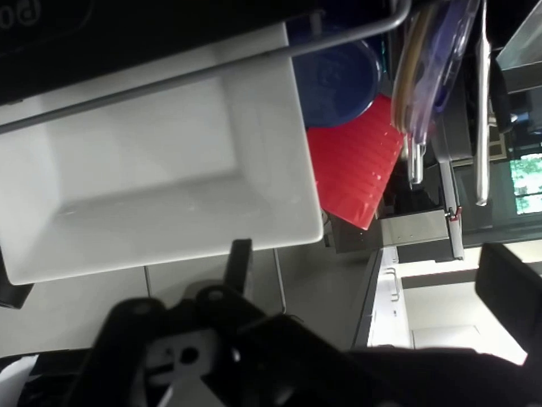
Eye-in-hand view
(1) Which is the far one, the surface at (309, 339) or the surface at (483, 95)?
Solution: the surface at (483, 95)
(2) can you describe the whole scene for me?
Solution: a white rectangular dish with sloped sides sits next to a red item, a dark blue round item and some clear, shiny things, with a metal bar crossing in front. black gripper parts show along the bottom edge. the view is tilted sideways, with a room and a bright patch in the background.
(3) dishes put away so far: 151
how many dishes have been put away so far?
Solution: 151 dishes have been put away so far.
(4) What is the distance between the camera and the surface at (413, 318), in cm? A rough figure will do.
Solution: roughly 436 centimetres
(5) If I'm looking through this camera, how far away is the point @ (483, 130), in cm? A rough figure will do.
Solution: roughly 27 centimetres
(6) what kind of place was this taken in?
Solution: it's indoors, in a room with a grey tiled-looking surface and pale walls.
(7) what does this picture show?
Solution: it's a sideways view past a black gripper of a white rectangular dish beside red and blue items, with a room behind them.
